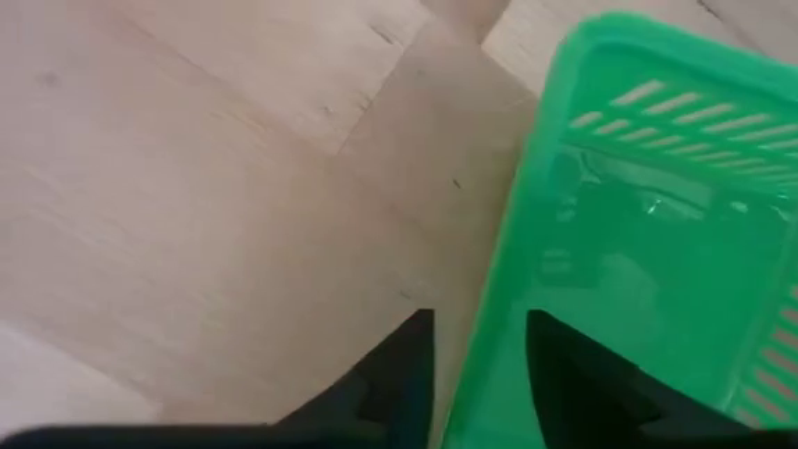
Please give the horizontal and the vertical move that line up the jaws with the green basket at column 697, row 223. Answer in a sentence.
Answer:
Go 7.0cm right and 1.3cm up.
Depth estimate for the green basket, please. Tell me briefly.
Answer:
Approximately 14.4cm.
